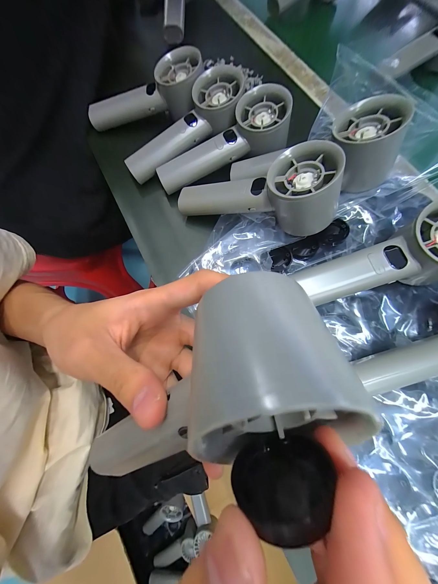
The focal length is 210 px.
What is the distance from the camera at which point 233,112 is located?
0.225 meters

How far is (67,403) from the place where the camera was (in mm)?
274

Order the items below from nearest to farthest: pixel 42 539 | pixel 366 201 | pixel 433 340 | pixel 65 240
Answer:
pixel 433 340 < pixel 366 201 < pixel 42 539 < pixel 65 240

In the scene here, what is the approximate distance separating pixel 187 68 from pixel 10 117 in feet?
0.757

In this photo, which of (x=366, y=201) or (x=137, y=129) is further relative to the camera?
(x=137, y=129)

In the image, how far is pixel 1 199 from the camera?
335 mm

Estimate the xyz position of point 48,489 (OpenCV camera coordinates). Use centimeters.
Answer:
(-20.6, 23.8, 25.0)

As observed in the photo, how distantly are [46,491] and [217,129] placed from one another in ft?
1.549

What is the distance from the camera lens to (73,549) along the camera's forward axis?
0.267 metres

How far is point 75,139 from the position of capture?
28.0 centimetres

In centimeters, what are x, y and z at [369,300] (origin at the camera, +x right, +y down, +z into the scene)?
(13.9, 0.8, 19.2)

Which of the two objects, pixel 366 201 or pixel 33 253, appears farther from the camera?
pixel 33 253

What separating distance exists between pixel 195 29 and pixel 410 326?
0.647m

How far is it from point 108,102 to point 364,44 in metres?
0.669

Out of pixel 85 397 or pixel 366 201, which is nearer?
pixel 366 201

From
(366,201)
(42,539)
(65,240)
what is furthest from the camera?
(65,240)

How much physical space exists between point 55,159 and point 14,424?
1.122 feet

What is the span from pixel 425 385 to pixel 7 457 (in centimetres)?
39.6

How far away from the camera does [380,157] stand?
189 mm

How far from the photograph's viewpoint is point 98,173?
0.319 metres

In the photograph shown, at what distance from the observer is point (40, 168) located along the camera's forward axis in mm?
311

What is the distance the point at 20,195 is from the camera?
335 millimetres

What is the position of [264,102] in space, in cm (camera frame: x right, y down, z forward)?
(4.9, -20.4, 22.4)
